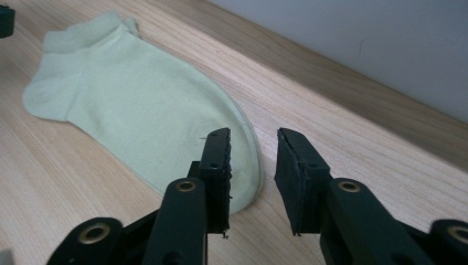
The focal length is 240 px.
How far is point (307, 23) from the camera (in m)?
0.13
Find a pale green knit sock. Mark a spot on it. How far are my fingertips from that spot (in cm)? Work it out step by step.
Where the fingertips would meet: pixel (252, 146), depth ≈ 11.2 cm
Pale green knit sock: pixel (110, 85), depth ≈ 17.6 cm
Ahead = object depth - fingertip depth = 17.6 - 11.2 = 6.4 cm
Right of the fingertips ≈ -9.9 cm
Down from the fingertips ≈ -4.1 cm
Straight-line distance = √(ahead² + right² + down²) = √(6.4² + (-9.9)² + (-4.1)²) = 12.5 cm
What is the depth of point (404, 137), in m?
0.13
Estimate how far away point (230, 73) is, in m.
0.16
